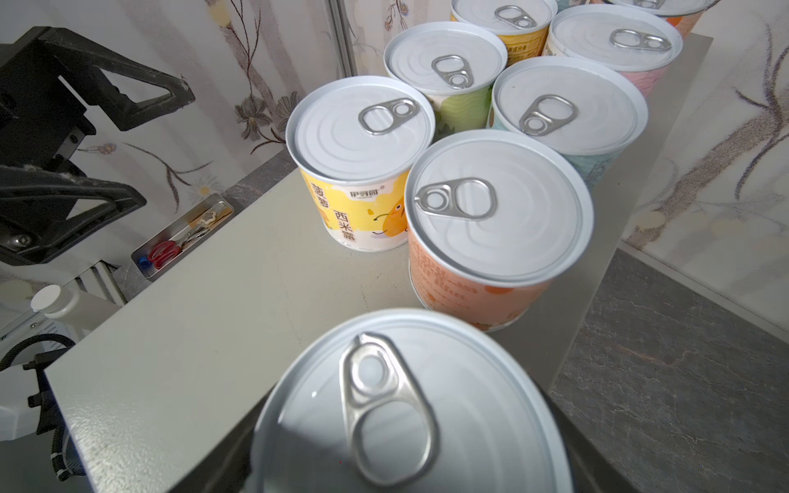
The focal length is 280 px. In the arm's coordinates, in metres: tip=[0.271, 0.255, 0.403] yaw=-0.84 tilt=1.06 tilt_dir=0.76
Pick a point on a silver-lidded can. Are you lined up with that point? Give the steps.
Silver-lidded can: at (407, 404)
Spot straight below the gripper: (402, 395)
Gap right in the picture: about 0.003 m
Gap up in the picture: about -0.004 m
Picture right, in the arm's axes = (cos(yaw), sin(yaw)) = (cos(-0.84), sin(-0.84)) = (0.667, -0.745)
Picture up, in the arm's axes = (-sin(yaw), cos(yaw)) = (0.745, 0.667)
Move = gap right * picture right + gap up * picture up = 0.003 * (0.667, -0.745) + (-0.004) * (0.745, 0.667) = (-0.001, -0.005) m
Target = tip + move = (0.271, 0.255) + (-0.001, -0.005) = (0.270, 0.250) m
Length of the move = sqrt((-0.001)^2 + (-0.005)^2) = 0.005 m
Lined up (within 0.02 m)? 0.005 < 0.02, so yes
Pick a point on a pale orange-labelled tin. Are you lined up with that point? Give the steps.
Pale orange-labelled tin: at (519, 21)
Spot straight below the gripper: (402, 395)
Gap right in the picture: about 0.083 m
Gap up in the picture: about 0.211 m
Picture right, in the arm's axes = (cos(yaw), sin(yaw)) = (cos(-0.84), sin(-0.84)) = (0.667, -0.745)
Picture up, in the arm's axes = (-sin(yaw), cos(yaw)) = (0.745, 0.667)
Move = gap right * picture right + gap up * picture up = 0.083 * (0.667, -0.745) + 0.211 * (0.745, 0.667) = (0.213, 0.079) m
Target = tip + move = (0.271, 0.255) + (0.213, 0.079) = (0.484, 0.334) m
Length of the move = sqrt(0.213^2 + 0.079^2) = 0.227 m
Lined up (within 0.02 m)? 0.227 >= 0.02, so no
